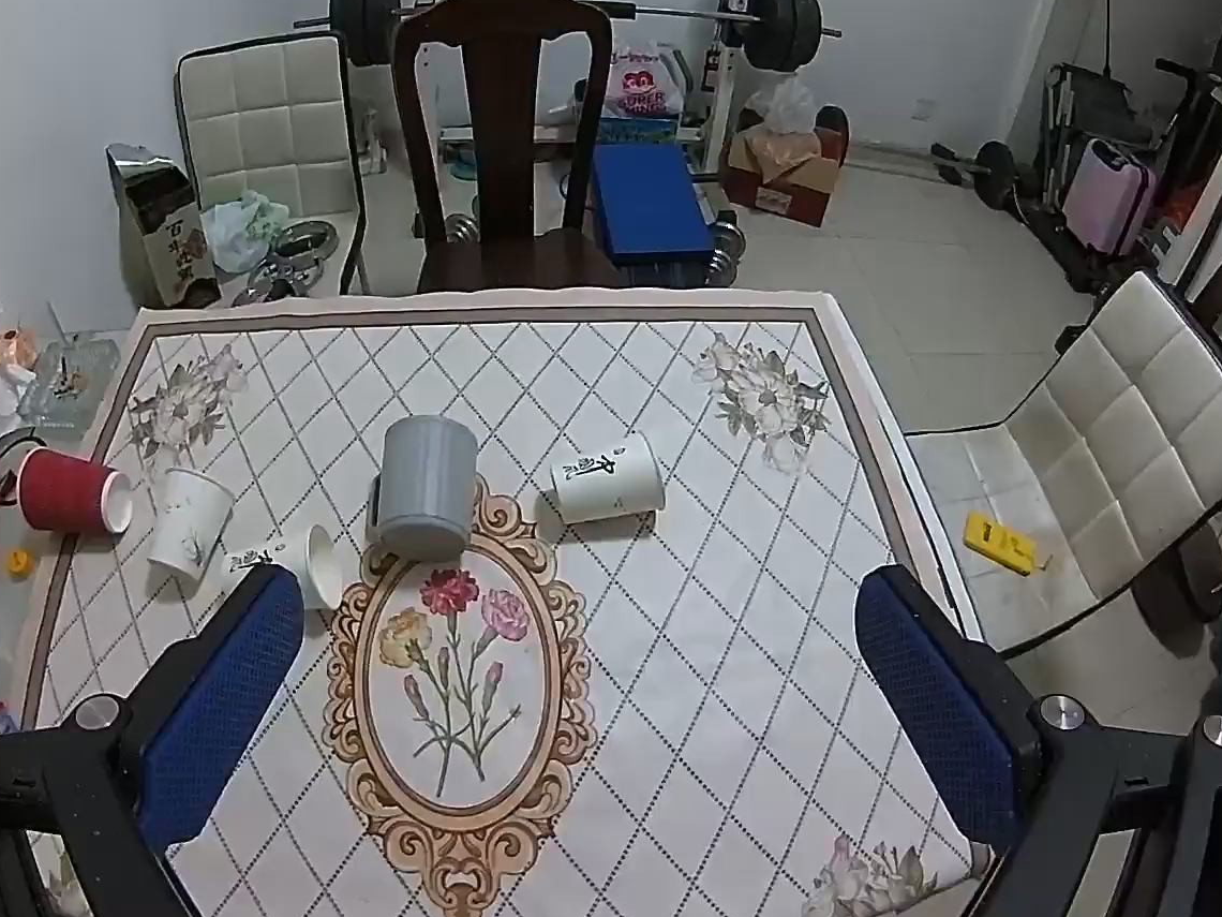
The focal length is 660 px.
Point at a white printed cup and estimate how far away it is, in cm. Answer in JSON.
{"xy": [616, 482], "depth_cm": 55.9}
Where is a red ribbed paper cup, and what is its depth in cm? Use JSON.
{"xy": [62, 491], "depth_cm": 48.8}
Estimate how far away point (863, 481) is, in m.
0.637
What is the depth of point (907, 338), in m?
1.889
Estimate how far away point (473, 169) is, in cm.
228.3
